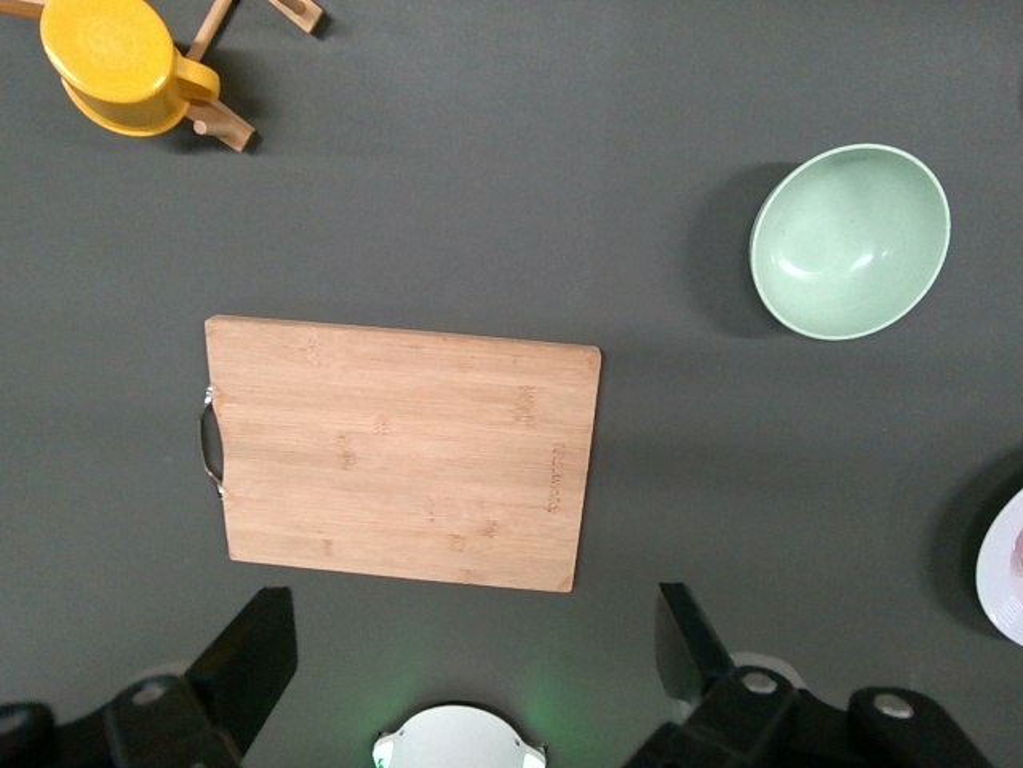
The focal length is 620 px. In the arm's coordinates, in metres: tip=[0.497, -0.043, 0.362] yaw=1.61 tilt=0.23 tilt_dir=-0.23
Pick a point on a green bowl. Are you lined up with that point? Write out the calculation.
Green bowl: at (851, 232)
Where the gripper would land: (530, 328)
Gap right in the image ≈ 0.243 m
Gap up in the image ≈ 0.075 m
Image right, in the arm's axes = (cos(yaw), sin(yaw)) = (cos(1.61), sin(1.61)) = (-0.039, 0.999)
Image up, in the arm's axes = (-sin(yaw), cos(yaw)) = (-0.999, -0.039)
Move = gap right × image right + gap up × image up = 0.243 × (-0.039, 0.999) + 0.075 × (-0.999, -0.039) = (-0.084, 0.240) m
Target = tip + move = (0.497, -0.043) + (-0.084, 0.240) = (0.413, 0.197) m
Length of the move = √((-0.084)² + 0.240²) = 0.254 m
Lined up (within 0.02 m)? 0.254 ≥ 0.02, so no
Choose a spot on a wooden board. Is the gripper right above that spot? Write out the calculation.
Wooden board: at (413, 455)
Where the gripper would land: (530, 328)
Gap right in the image ≈ -0.104 m
Gap up in the image ≈ -0.110 m
Image right, in the arm's axes = (cos(yaw), sin(yaw)) = (cos(1.61), sin(1.61)) = (-0.039, 0.999)
Image up, in the arm's axes = (-sin(yaw), cos(yaw)) = (-0.999, -0.039)
Move = gap right × image right + gap up × image up = -0.104 × (-0.039, 0.999) + (-0.110) × (-0.999, -0.039) = (0.114, -0.100) m
Target = tip + move = (0.497, -0.043) + (0.114, -0.100) = (0.611, -0.143) m
Length of the move = √(0.114² + (-0.100)²) = 0.152 m
Lined up (within 0.02 m)? 0.152 ≥ 0.02, so no
